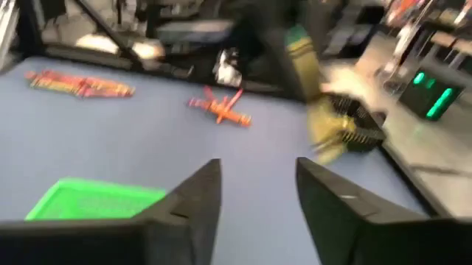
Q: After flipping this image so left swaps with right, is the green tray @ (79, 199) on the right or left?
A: right
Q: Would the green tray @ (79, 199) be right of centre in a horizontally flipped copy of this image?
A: yes
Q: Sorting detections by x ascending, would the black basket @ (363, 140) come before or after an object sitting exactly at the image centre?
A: after
